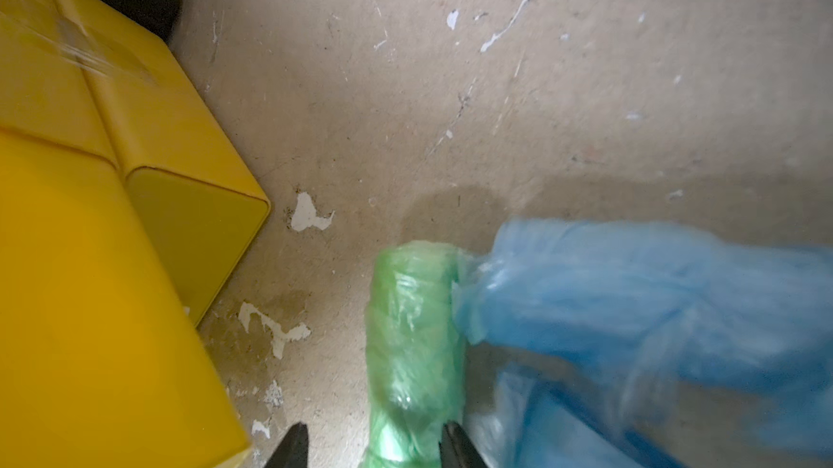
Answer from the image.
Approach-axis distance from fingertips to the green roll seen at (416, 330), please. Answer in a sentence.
Along where the gripper points, the separation between its tips and the green roll seen at (416, 330) is 2.1 centimeters.
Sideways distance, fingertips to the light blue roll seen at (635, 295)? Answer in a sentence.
The lateral move that lines the hand up with the light blue roll seen at (635, 295) is 6.0 centimeters right.
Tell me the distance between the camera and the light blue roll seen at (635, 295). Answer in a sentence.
The estimated depth of the light blue roll seen at (635, 295) from the camera is 7.4 centimeters.
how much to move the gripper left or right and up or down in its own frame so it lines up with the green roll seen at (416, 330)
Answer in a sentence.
Aligning the claw with the green roll seen at (416, 330) in the tool frame takes 1.4 centimeters right and 2.2 centimeters up.
